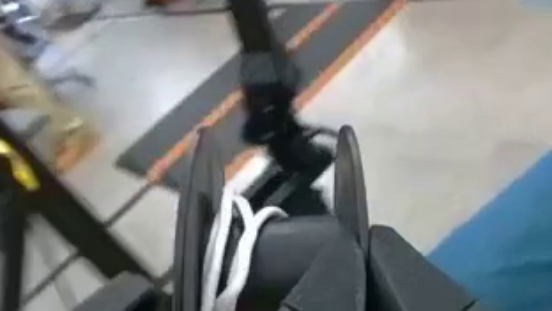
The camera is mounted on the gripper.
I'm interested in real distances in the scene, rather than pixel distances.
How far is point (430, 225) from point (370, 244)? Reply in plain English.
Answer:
5.2 ft or so.
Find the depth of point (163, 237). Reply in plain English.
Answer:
Somewhere near 7.3 ft.
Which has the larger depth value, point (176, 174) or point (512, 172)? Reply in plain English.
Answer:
That would be point (176, 174).
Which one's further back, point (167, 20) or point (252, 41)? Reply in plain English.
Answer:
Point (167, 20) lies farther out.
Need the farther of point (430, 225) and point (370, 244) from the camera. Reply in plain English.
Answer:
Point (430, 225) sits farther back.
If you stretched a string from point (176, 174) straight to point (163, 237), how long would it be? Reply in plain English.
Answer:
They're about 1.4 ft apart.
